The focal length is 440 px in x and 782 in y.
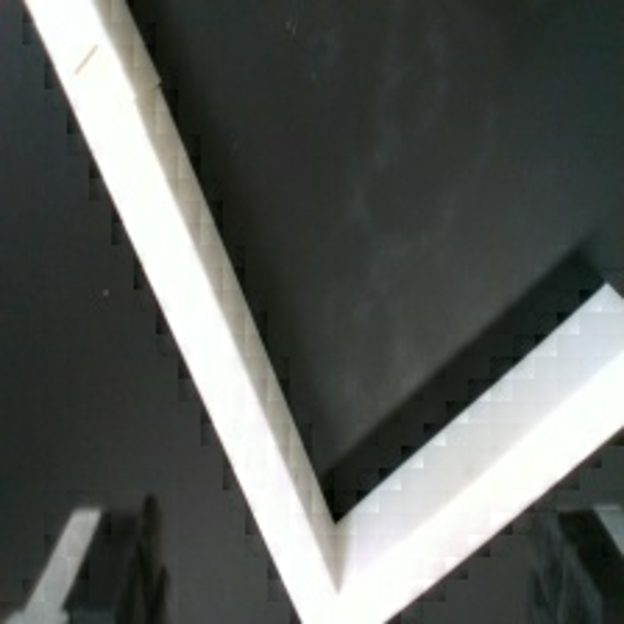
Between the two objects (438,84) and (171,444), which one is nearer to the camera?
(438,84)

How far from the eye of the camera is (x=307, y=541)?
7.95 inches

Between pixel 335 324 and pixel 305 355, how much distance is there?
0.017m

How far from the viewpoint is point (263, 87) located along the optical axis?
18.9 centimetres

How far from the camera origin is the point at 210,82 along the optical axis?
0.619ft

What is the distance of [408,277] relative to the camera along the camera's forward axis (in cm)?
20.7

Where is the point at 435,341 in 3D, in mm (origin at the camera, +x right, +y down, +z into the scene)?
(58, 9, 214)

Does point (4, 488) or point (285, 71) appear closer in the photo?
point (285, 71)

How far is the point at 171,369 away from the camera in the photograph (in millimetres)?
216

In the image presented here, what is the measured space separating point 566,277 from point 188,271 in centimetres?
17.2

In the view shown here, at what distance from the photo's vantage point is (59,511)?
23.1 centimetres

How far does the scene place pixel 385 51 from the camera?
0.187m

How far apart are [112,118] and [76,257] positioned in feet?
0.197

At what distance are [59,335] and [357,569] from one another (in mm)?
156

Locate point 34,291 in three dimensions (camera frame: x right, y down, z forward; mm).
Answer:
(-132, -4, 206)

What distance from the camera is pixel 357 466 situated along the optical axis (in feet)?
0.746

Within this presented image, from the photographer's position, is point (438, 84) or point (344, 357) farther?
point (344, 357)

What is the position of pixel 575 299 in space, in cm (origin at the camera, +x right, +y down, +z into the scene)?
(12.3, -0.2, 21.0)

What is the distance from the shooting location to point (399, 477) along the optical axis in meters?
0.221

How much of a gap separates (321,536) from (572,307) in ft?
0.442

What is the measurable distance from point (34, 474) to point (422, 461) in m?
0.197
